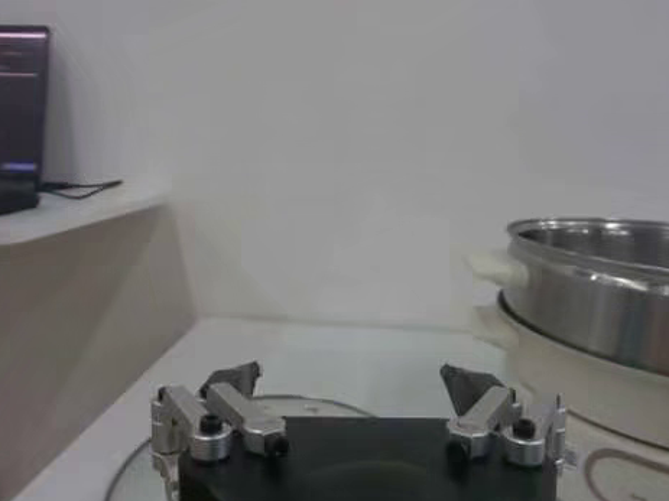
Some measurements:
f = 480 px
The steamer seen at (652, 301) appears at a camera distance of thirty-two centimetres.
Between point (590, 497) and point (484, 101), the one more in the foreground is point (590, 497).
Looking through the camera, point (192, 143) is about seventy-six centimetres away.
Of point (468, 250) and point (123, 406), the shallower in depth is point (123, 406).
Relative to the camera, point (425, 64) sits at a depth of seventy-one centimetres.
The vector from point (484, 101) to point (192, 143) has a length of forty-six centimetres.
